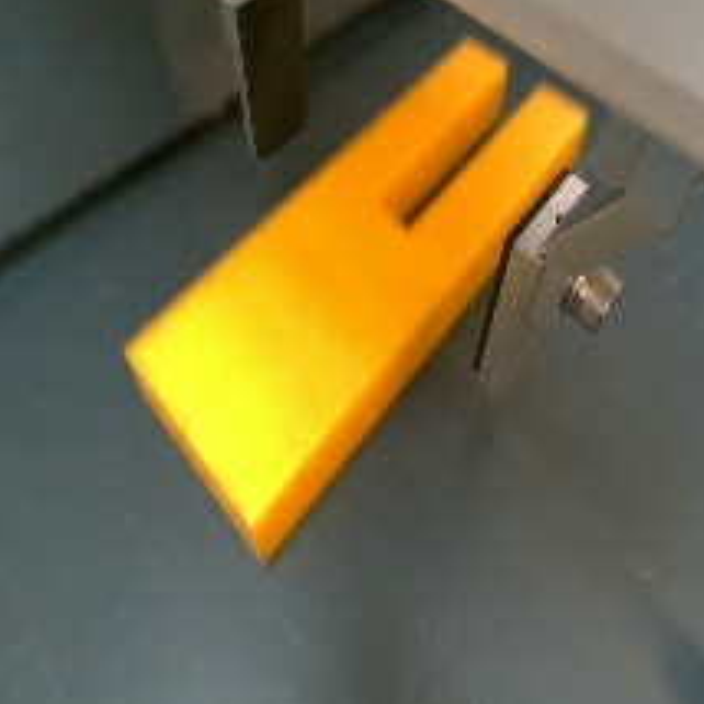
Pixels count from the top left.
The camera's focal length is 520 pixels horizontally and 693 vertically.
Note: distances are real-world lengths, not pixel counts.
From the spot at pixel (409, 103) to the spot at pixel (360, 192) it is 38 mm.
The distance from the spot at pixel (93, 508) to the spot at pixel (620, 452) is 143 mm.
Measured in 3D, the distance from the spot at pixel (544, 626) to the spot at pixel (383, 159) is 110 mm.
